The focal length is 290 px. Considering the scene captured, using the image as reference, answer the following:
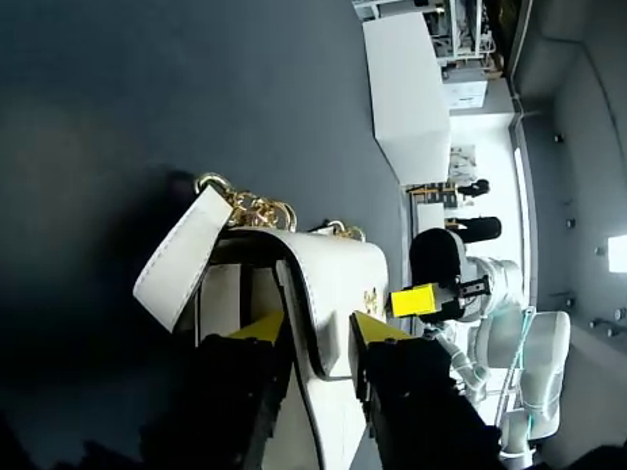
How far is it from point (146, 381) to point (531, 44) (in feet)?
16.368

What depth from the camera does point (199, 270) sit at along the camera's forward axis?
9.9 cm

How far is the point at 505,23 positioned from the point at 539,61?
801 millimetres

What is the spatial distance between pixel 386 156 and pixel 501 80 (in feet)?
16.699

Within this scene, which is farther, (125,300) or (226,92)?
(226,92)

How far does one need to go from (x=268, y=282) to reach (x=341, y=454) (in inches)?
3.87

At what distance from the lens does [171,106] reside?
0.365 ft

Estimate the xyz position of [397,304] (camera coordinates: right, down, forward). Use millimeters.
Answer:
(79, 67, 260)

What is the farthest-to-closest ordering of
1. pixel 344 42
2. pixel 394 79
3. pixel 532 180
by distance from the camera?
pixel 532 180 > pixel 394 79 > pixel 344 42

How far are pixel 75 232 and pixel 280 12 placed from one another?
24.2cm

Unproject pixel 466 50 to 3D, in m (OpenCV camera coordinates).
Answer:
(2.035, -2.404, 2.816)

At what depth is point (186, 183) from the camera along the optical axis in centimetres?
12.3

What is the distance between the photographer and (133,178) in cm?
9.6

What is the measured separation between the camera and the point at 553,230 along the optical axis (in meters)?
3.415

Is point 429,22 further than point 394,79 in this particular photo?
Yes

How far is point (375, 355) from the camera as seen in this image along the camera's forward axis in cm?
8.3

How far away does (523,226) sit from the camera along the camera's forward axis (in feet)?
13.111

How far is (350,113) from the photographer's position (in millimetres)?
378

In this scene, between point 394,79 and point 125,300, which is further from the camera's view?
point 394,79

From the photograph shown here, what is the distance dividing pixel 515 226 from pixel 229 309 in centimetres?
538.3

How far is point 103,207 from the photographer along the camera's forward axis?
84mm

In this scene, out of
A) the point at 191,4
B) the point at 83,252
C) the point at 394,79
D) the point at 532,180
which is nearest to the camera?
the point at 83,252

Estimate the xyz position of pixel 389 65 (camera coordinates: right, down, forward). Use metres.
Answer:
(0.156, -0.346, 0.501)
